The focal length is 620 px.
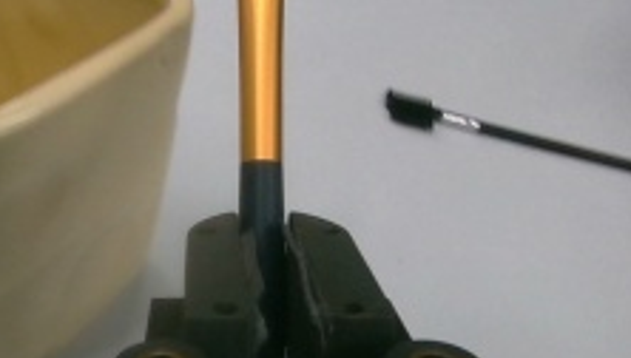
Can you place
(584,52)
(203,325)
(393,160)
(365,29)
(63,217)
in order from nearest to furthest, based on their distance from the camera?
(203,325), (63,217), (393,160), (365,29), (584,52)

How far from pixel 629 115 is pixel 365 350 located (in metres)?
0.375

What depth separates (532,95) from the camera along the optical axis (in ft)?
1.266

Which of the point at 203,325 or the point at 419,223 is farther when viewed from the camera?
the point at 419,223

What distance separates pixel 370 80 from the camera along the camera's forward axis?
348 millimetres

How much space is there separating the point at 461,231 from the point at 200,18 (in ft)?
0.584

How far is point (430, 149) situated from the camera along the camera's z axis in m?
0.323

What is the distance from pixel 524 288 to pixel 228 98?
0.158m

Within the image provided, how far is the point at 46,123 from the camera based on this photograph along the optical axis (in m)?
0.112

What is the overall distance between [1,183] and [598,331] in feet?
0.810

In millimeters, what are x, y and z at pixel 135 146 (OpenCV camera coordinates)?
(-45, -8, 152)

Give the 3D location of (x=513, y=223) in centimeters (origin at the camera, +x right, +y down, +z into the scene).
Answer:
(8.9, 2.1, 30.4)

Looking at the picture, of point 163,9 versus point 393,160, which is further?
point 393,160

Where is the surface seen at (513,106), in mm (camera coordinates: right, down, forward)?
(107, -39, 372)

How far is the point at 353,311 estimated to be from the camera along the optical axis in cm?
7.7

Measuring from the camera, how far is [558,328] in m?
0.268

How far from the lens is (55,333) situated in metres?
0.173

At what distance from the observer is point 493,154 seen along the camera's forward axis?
33.5 cm

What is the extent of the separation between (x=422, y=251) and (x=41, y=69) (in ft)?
0.556

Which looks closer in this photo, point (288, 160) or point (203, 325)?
point (203, 325)

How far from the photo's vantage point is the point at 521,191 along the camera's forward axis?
1.055 ft

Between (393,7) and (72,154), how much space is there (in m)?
0.318

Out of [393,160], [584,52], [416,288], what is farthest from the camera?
[584,52]
